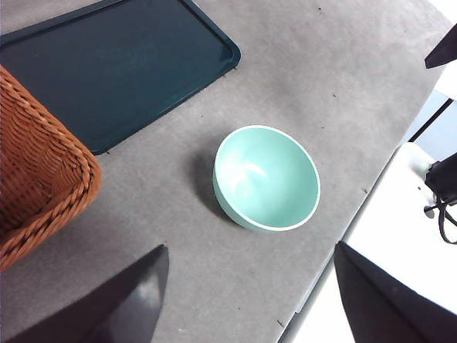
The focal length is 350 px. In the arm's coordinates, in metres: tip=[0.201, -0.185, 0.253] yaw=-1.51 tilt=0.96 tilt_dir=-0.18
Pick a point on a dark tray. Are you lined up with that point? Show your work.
Dark tray: pixel (109, 59)
Going straight down, the gripper lands at: (167, 337)
Offset right in the image ≈ -0.107 m
Offset up in the image ≈ 0.286 m
Image right, in the arm's axes = (cos(yaw), sin(yaw)) = (cos(-1.51), sin(-1.51)) = (0.061, -0.998)
Image up, in the arm's axes = (-sin(yaw), cos(yaw)) = (0.998, 0.061)
Move = offset right · image right + offset up · image up = -0.107 · (0.061, -0.998) + 0.286 · (0.998, 0.061) = (0.279, 0.124) m
Goal = tip + move = (0.201, -0.185) + (0.279, 0.124) = (0.480, -0.061) m
Distance to move = √(0.279² + 0.124²) = 0.305 m
Lined up (within 0.02 m)? 0.305 ≥ 0.02, so no
